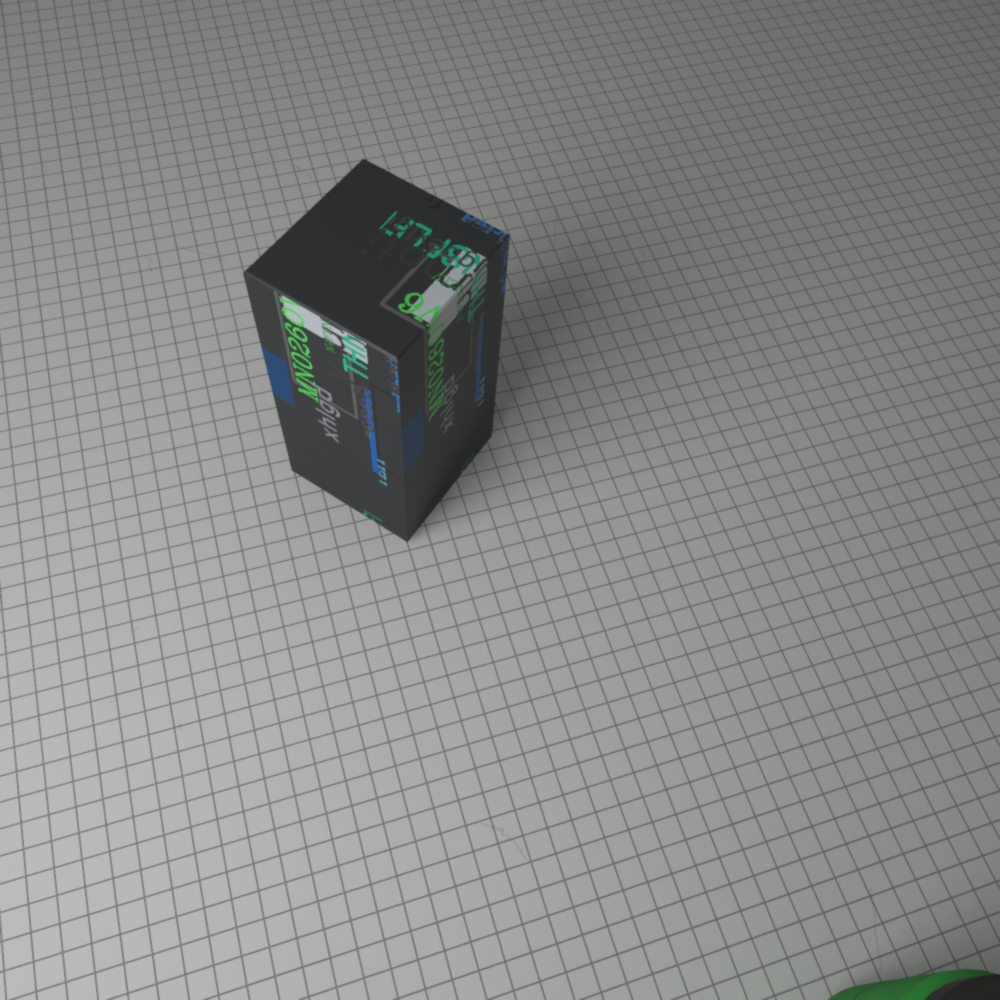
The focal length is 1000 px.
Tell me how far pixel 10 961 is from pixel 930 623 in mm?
391

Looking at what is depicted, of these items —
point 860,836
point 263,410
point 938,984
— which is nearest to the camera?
point 938,984

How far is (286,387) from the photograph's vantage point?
0.395 meters

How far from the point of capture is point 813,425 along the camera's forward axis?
0.490m

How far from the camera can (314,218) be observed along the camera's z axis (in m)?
0.357

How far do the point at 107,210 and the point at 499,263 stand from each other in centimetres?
27.6

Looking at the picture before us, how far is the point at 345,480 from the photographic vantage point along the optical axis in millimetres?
433

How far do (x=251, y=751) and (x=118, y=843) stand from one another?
0.058m

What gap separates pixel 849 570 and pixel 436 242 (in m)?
0.240

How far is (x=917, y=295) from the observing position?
0.535 metres

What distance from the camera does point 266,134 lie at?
1.858 feet

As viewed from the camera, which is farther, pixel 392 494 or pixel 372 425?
pixel 392 494

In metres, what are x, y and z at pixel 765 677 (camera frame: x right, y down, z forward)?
(0.113, 0.076, 0.426)

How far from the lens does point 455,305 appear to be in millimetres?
349

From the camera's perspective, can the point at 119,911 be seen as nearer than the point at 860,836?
Yes

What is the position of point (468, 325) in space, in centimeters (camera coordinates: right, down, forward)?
(-1.2, -6.5, 37.0)

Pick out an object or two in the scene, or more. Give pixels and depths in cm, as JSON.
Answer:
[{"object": "box", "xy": [382, 342], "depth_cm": 33.2}]

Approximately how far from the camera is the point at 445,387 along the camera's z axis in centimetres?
38.4
